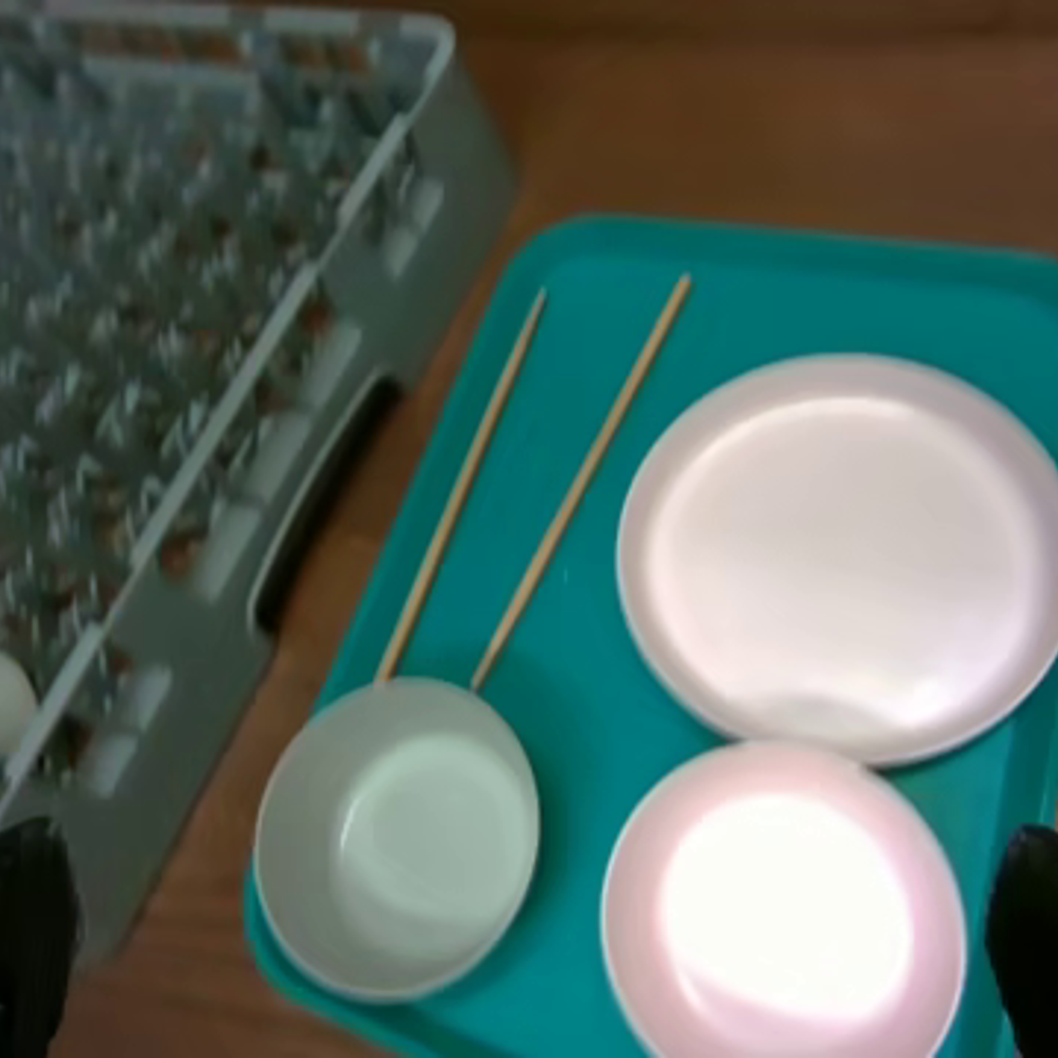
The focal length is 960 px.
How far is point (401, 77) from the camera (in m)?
0.535
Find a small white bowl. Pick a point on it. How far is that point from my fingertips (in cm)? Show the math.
Where the fingertips would meet: pixel (527, 875), depth ≈ 9.5 cm
Small white bowl: pixel (398, 818), depth ≈ 41.5 cm
Ahead = object depth − fingertip depth = 41.5 − 9.5 = 32.0 cm
Right of the fingertips ≈ -5.7 cm
Down from the fingertips ≈ 9.3 cm
Straight-line distance = √(ahead² + right² + down²) = √(32.0² + (-5.7)² + 9.3²) = 33.8 cm
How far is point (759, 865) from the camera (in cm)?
35.6
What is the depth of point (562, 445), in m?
0.480
